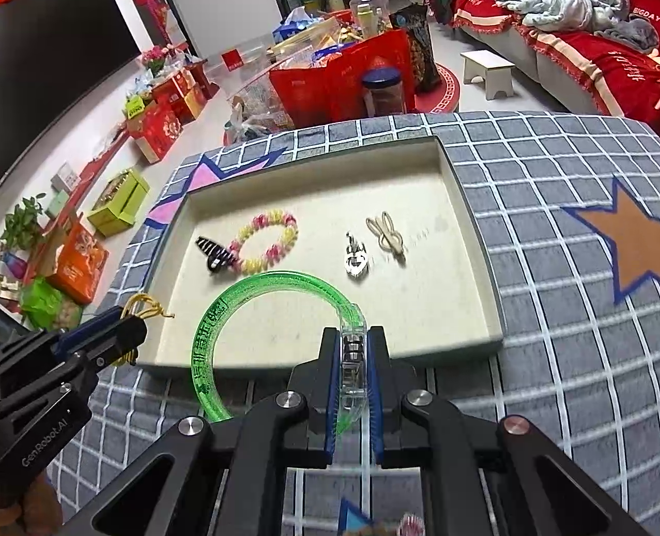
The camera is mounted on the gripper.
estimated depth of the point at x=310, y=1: 4142 millimeters
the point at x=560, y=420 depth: 144 millimeters
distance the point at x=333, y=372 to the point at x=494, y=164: 291 millimeters
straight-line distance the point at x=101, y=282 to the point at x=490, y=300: 1706 millimeters
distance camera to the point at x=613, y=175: 230 millimeters
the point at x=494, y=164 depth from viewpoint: 286 millimeters
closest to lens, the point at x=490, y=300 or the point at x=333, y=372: the point at x=333, y=372
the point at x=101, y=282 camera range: 1318 millimeters
